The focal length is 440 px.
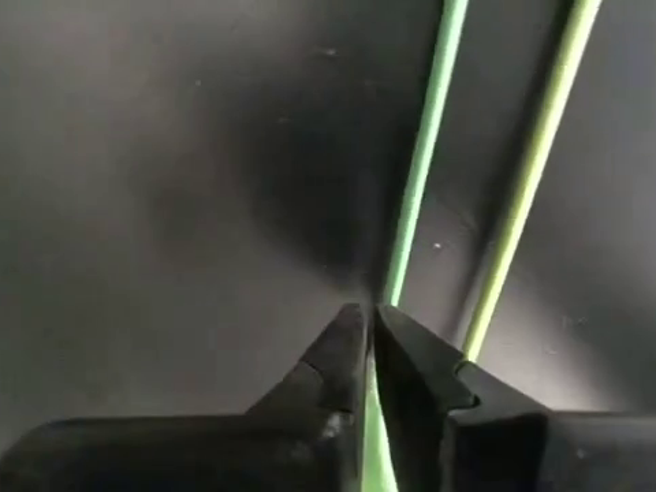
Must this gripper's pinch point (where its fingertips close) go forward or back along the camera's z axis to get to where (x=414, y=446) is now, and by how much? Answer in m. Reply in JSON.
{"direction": "back", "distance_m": 0.037}

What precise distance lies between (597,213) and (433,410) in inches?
3.21

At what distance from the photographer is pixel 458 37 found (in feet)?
0.31

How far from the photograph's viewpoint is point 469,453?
51 millimetres

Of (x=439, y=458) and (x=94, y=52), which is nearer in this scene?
(x=439, y=458)

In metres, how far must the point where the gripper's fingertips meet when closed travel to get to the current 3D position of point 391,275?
0.01

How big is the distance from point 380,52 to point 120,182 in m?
0.07

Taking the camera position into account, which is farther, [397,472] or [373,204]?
[373,204]

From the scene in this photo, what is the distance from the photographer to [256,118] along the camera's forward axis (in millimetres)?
102

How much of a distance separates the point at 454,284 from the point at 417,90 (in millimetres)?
52

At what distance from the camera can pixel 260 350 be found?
0.417ft

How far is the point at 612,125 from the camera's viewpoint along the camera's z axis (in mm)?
104

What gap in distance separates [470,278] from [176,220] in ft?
0.26

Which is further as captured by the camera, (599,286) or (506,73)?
(599,286)

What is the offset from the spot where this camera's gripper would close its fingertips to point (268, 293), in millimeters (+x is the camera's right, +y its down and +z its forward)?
(-28, -6, 11)

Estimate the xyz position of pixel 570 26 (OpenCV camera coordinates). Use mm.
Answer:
(52, -47, 93)

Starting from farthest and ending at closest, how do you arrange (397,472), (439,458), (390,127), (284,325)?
(284,325) > (390,127) > (397,472) > (439,458)

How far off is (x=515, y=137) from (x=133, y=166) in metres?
0.09

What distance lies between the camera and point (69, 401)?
0.433 feet

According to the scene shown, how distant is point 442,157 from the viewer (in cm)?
10.6

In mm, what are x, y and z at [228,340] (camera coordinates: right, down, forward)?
(-28, 27, 125)

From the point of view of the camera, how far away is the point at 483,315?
12.0 cm

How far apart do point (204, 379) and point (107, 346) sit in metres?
0.03

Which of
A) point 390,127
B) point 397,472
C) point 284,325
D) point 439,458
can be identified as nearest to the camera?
point 439,458

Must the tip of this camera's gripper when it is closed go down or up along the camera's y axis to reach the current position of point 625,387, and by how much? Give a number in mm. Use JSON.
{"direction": "down", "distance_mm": 25}

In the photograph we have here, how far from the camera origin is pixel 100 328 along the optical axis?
0.403 feet

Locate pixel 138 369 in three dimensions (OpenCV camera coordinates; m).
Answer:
(-0.055, 0.036, 0.128)
